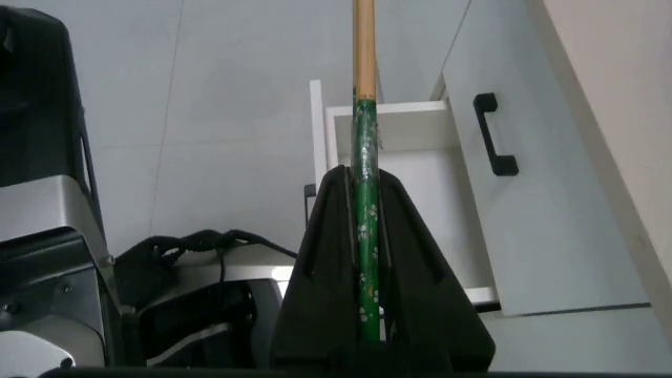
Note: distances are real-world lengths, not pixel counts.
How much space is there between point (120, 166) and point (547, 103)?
122.4 cm

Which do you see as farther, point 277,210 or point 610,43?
point 277,210

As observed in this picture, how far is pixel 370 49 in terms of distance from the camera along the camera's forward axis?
126mm

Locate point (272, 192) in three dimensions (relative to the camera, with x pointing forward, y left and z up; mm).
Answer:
(1065, 191, -20)

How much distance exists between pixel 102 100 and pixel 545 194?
4.646 ft

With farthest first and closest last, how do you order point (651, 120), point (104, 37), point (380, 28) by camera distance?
point (104, 37) > point (380, 28) > point (651, 120)

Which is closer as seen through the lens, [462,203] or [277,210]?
[462,203]

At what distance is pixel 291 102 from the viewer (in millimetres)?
1187

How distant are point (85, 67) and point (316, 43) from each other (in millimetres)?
874

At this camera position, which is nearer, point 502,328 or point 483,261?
point 502,328

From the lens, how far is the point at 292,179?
1.077 metres

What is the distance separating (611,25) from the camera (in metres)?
0.271

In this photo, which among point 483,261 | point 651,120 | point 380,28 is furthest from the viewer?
point 380,28

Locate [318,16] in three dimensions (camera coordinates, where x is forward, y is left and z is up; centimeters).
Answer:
(133.5, 6.1, 65.7)

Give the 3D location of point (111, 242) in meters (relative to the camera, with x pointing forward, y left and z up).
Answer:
(1.037, 0.673, -0.170)

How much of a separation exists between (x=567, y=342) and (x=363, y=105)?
309 millimetres

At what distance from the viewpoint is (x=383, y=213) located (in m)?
0.104

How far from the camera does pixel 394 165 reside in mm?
678

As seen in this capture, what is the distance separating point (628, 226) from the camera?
213 millimetres

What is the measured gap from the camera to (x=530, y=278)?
13.56 inches

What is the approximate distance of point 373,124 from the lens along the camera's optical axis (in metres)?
0.117

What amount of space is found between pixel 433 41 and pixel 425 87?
0.280 ft

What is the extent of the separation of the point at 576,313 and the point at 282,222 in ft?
2.707
